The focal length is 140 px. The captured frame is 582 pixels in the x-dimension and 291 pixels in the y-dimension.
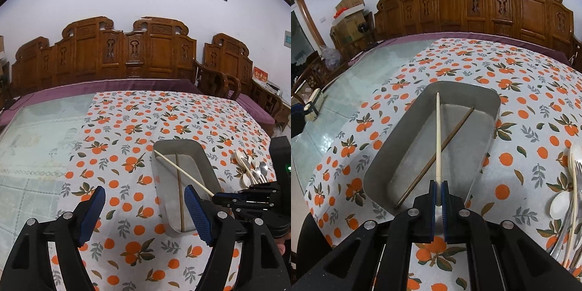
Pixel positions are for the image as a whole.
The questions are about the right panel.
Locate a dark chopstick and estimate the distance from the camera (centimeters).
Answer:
[427,166], 20.3 centimeters

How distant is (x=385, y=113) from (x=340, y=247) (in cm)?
28.5

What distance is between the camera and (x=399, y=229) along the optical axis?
0.063 m

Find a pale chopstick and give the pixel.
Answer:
[438,136]

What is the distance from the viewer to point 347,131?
29.4 cm

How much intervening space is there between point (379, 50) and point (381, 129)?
2.463ft

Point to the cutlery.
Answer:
(577, 201)

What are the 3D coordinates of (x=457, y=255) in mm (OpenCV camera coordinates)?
(25, 136, 132)

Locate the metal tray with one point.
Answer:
[493, 118]

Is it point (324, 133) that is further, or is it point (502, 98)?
point (324, 133)

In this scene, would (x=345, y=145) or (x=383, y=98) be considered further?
(x=383, y=98)

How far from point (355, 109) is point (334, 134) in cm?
9.7

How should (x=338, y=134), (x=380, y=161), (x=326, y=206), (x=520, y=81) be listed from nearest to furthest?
(x=380, y=161)
(x=326, y=206)
(x=520, y=81)
(x=338, y=134)

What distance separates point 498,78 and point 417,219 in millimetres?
333

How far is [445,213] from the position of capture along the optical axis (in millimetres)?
80

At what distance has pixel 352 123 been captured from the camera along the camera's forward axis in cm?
30.8

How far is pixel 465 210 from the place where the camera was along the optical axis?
0.078 metres

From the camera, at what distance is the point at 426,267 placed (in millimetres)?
129

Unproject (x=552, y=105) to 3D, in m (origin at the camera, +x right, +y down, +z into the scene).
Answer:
(0.247, -0.089, 0.215)

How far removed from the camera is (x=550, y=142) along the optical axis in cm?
17.9

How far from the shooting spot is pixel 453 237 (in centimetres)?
6.4
